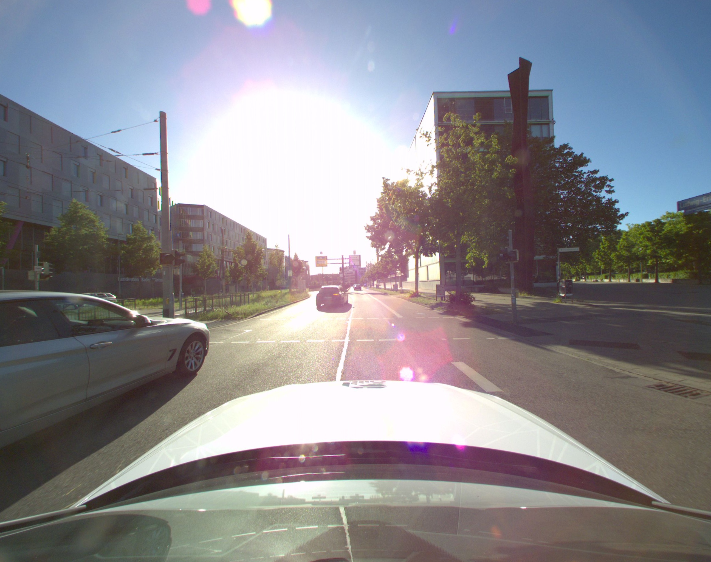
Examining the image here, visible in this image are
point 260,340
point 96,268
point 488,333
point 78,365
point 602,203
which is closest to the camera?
point 78,365

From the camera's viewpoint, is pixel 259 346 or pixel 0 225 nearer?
pixel 259 346

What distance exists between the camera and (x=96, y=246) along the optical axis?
35202 millimetres

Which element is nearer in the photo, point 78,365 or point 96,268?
point 78,365

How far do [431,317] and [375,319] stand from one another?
105 inches

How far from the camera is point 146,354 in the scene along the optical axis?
362cm

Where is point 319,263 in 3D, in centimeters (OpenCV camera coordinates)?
(-863, -342, 5648)

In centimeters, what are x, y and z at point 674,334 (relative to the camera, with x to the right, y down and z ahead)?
(815, 141, 689)

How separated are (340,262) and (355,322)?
155 ft

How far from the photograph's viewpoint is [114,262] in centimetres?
4292

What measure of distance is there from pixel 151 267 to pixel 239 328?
151 feet

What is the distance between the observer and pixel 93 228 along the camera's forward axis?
35645mm

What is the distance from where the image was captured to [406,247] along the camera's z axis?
2232 centimetres

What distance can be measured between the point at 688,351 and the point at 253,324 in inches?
480

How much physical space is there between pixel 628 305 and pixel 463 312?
766cm

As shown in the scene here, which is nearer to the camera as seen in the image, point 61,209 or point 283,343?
point 283,343

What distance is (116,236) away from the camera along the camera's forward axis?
5205 centimetres

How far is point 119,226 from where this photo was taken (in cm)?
5303

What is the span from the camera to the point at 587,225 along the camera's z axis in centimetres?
2265

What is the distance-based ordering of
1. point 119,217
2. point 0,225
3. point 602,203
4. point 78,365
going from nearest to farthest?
point 78,365
point 602,203
point 0,225
point 119,217

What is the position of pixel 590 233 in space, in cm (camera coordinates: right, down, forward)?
(1957, -382, 2262)

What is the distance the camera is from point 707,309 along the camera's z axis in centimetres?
1052

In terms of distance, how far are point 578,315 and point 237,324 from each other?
13680mm
